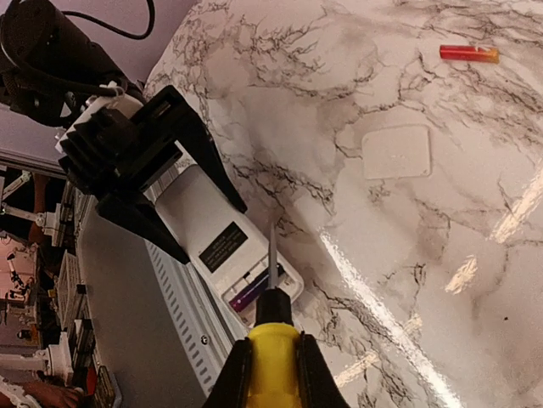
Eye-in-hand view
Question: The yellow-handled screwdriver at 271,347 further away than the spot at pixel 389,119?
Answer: No

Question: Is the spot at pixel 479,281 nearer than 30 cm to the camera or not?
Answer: Yes

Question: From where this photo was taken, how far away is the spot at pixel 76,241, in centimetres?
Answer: 81.6 cm

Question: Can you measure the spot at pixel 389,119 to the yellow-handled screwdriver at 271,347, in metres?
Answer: 0.174 m

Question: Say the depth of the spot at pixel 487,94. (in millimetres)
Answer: 142 mm

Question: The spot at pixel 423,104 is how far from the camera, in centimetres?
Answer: 17.4 cm

